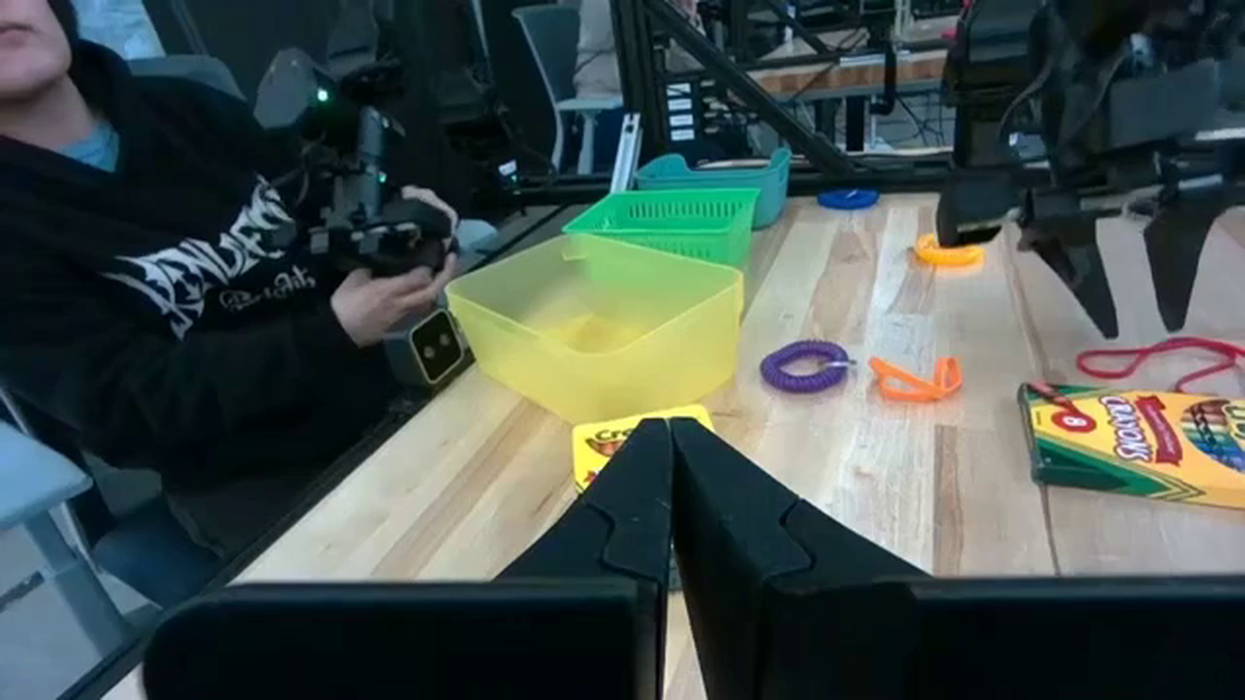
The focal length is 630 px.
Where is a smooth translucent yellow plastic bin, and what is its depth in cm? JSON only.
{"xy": [598, 319], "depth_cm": 50.8}
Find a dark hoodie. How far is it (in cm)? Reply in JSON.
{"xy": [179, 349], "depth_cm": 49.0}
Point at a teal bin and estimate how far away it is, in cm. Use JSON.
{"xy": [668, 174], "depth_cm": 72.2}
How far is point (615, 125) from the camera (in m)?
0.793
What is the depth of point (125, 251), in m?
0.488
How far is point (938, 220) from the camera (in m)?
0.400
